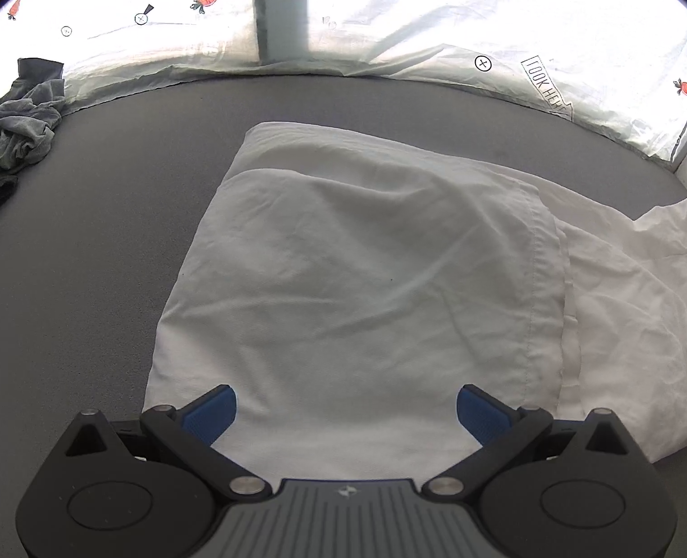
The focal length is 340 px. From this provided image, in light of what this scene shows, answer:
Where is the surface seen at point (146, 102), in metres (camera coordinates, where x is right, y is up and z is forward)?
(-0.310, 0.288, 0.418)

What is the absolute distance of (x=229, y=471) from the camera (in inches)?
2.45

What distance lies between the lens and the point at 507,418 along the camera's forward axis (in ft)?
0.297

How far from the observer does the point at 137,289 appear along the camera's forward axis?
0.231 metres

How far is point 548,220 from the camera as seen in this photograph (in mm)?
228

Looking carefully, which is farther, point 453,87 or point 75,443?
point 453,87

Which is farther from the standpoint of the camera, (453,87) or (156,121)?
(453,87)

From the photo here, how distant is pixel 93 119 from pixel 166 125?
212 millimetres

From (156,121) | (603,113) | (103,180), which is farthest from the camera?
(603,113)

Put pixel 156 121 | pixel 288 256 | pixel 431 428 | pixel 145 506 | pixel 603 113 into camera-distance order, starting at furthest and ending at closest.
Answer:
pixel 603 113 > pixel 156 121 > pixel 288 256 > pixel 431 428 > pixel 145 506

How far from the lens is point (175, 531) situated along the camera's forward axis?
4.1 cm

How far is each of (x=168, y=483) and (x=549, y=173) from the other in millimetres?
419

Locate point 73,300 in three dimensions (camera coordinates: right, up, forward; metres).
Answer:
(-0.233, -0.012, 0.224)

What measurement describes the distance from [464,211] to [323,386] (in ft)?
0.450

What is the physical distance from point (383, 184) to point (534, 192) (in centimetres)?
14.7

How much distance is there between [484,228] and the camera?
8.04 inches

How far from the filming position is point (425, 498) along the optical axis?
0.054 m

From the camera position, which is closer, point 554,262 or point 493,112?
point 554,262

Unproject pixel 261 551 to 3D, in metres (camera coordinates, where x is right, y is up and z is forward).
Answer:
(-0.013, -0.043, 0.040)

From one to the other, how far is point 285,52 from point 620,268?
0.518m

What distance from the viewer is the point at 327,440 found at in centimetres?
16.0

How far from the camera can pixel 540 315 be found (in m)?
0.189

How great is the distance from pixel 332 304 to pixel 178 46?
0.555 m
